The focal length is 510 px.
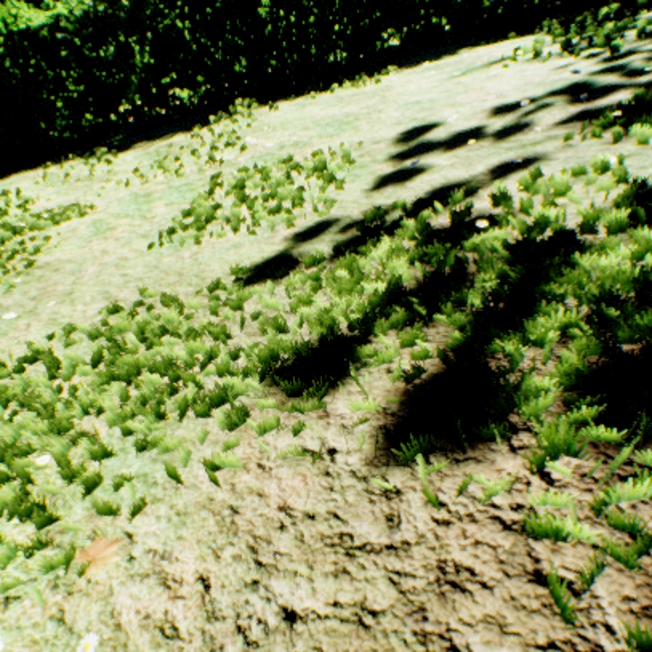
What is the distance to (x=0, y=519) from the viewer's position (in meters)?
1.76

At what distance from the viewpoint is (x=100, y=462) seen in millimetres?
1892

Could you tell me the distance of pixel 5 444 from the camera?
2035 mm

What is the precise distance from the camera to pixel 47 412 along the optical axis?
7.19 ft

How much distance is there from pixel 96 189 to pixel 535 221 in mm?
6093

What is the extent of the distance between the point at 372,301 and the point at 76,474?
145 cm

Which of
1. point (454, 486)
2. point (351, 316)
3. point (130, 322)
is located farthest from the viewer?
point (130, 322)

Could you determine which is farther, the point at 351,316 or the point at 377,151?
the point at 377,151

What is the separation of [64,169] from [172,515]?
8000 mm

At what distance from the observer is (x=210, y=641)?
1.20 m

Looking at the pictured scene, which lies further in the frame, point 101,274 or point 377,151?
point 377,151

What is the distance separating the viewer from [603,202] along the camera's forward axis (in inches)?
99.5

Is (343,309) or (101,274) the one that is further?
(101,274)

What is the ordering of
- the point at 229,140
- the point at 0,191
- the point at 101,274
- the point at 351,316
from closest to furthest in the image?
the point at 351,316, the point at 101,274, the point at 229,140, the point at 0,191

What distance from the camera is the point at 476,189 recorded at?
322 centimetres

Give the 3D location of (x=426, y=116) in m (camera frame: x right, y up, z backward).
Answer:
(0.91, 1.92, -5.01)

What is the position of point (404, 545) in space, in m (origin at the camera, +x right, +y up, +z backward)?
(0.21, -0.59, -1.34)

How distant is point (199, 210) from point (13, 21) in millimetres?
7788

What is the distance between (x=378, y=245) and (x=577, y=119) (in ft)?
6.15

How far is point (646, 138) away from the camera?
118 inches

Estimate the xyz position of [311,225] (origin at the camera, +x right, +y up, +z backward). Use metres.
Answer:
(-0.11, 0.69, -3.62)

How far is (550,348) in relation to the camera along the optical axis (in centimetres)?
179

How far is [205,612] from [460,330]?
53.8 inches
